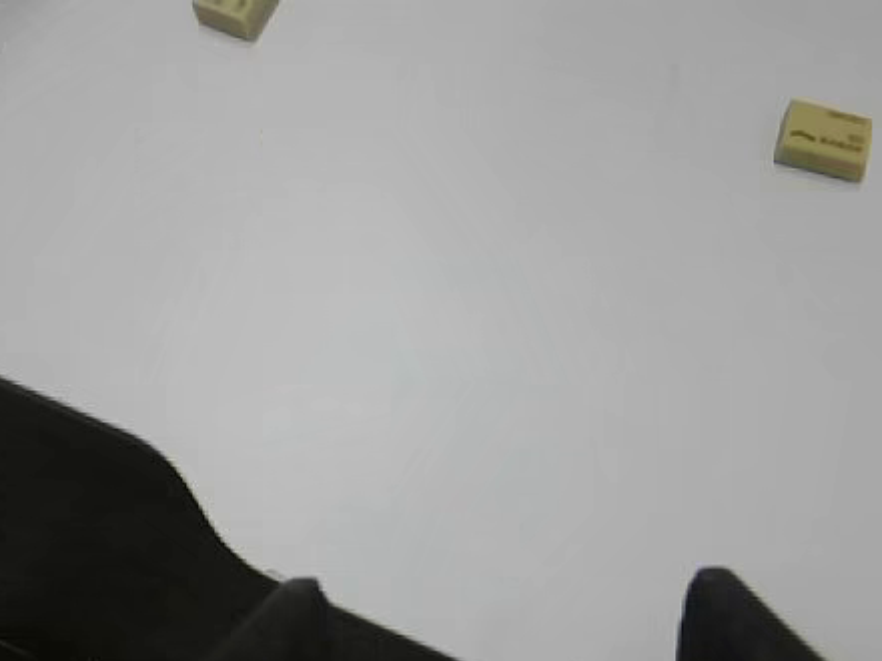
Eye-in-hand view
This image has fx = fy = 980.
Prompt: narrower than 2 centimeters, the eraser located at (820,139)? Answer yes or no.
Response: No

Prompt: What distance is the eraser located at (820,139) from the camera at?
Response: 36.2 centimeters.

